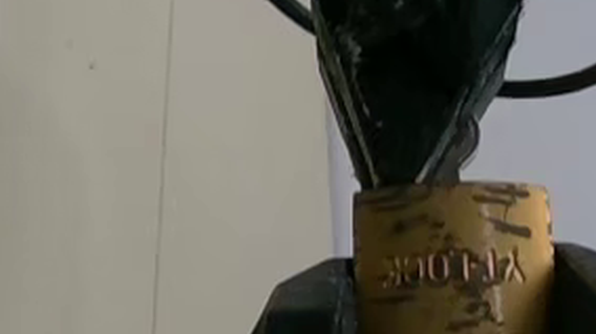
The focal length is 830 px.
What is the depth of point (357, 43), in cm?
10.4
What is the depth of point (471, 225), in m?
0.10
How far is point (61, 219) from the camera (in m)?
0.30
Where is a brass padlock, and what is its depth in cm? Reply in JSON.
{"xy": [454, 261], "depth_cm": 9.3}
